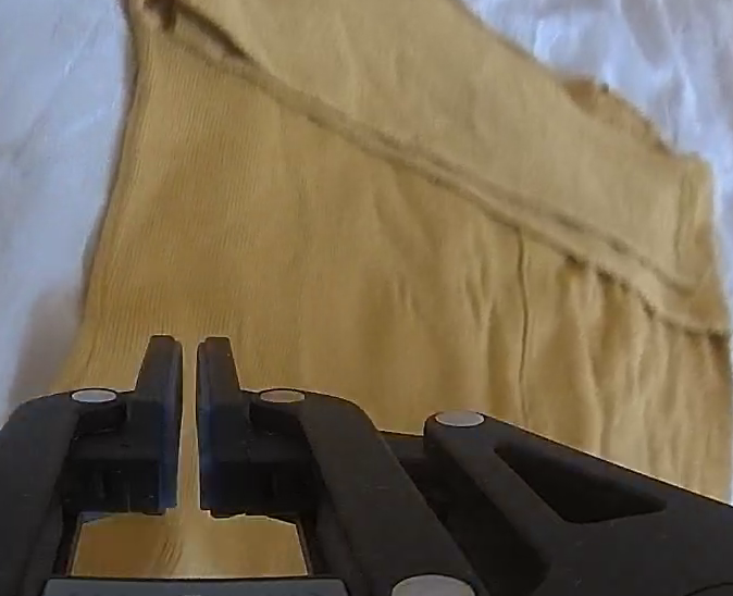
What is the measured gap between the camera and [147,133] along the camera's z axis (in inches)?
10.57

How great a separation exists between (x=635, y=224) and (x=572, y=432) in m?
0.157

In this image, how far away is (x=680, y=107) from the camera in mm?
587

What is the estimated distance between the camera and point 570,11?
1.797ft

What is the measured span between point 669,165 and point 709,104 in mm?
202

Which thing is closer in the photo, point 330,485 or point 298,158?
point 330,485

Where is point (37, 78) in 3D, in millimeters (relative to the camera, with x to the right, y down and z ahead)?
(-109, -72, 246)

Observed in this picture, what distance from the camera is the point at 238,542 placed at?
0.233 m

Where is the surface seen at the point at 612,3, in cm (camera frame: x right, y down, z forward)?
(21.1, -23.0, 61.4)

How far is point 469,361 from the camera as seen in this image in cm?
32.8

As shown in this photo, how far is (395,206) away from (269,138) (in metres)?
0.063

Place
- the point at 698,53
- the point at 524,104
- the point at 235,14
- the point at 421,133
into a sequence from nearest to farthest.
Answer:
the point at 235,14
the point at 421,133
the point at 524,104
the point at 698,53

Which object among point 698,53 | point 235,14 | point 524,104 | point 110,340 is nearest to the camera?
point 110,340

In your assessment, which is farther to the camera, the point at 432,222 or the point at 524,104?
the point at 524,104

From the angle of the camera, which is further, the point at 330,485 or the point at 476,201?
the point at 476,201

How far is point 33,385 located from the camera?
0.209 metres

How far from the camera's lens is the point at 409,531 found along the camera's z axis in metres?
0.076

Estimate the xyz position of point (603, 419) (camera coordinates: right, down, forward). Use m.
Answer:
(0.113, 0.059, 0.369)

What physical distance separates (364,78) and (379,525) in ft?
1.008

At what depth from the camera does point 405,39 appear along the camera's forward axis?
38.9 cm

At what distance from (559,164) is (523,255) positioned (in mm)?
76

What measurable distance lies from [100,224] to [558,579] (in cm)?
21.0

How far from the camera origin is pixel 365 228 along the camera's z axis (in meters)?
0.325
